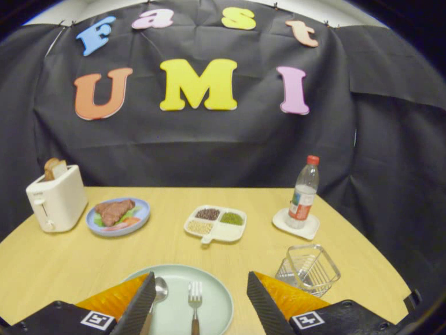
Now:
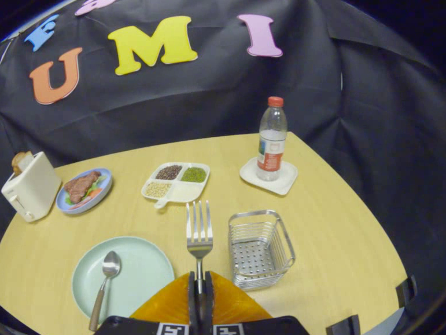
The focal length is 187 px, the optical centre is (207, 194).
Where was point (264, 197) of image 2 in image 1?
[294, 241]
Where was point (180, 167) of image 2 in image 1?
[218, 211]
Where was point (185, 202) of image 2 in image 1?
[229, 241]
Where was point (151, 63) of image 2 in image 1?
[194, 105]
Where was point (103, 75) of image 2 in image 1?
[147, 105]
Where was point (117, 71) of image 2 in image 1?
[162, 105]
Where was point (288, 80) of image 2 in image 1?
[310, 138]
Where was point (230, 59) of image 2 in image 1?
[264, 114]
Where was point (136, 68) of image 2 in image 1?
[180, 106]
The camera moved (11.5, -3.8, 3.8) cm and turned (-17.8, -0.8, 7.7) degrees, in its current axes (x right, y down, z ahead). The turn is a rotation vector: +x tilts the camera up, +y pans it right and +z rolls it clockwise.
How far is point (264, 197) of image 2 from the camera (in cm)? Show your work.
Same point in image 1: (294, 241)
Lens distortion: too large to triangulate
Depth ≈ 41.8 cm
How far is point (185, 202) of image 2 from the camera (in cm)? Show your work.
Same point in image 1: (229, 241)
Lens distortion: too large to triangulate
Depth ≈ 41.4 cm
